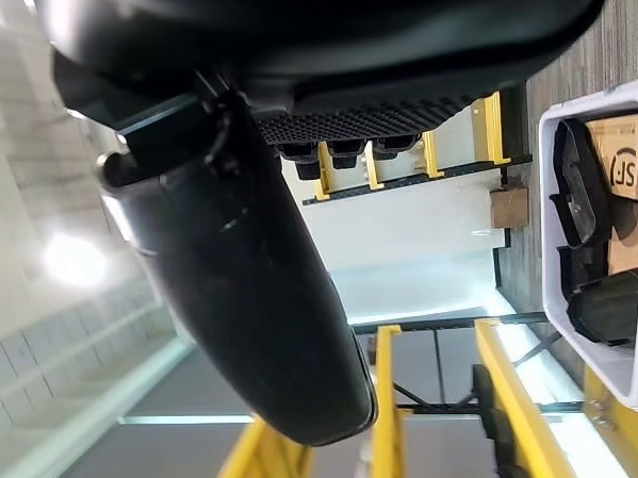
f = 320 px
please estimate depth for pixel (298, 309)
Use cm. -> 7.2 cm from the camera.
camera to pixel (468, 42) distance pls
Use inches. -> Depth: 1.9 in.
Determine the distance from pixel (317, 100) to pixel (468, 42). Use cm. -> That's roughly 2.5 cm.
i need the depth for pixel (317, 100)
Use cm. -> Estimated at 6.0 cm.
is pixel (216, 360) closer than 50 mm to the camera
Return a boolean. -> false
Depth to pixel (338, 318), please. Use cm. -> The depth is 8.1 cm.
